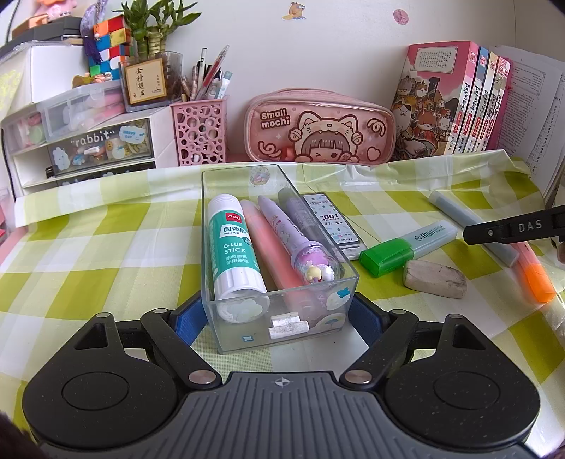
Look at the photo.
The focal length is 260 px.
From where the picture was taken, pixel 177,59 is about 30cm away.
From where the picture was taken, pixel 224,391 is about 6cm away.
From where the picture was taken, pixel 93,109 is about 22cm away.
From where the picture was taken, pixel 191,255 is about 20cm away.
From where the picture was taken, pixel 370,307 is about 11cm away.
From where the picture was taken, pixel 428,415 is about 4cm away.
